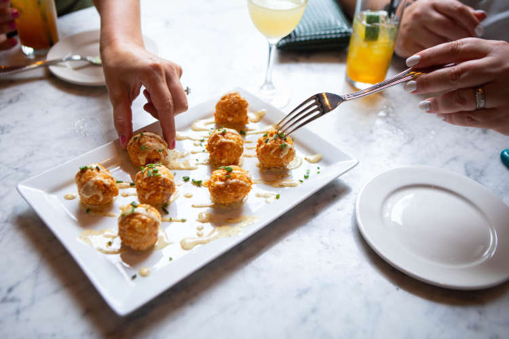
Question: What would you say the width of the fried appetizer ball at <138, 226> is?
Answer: I'd say 4.2 centimeters.

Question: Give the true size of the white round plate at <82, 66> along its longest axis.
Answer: I make the white round plate at <82, 66> about 14.6 centimeters.

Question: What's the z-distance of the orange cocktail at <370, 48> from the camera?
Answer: About 71.7 centimeters.

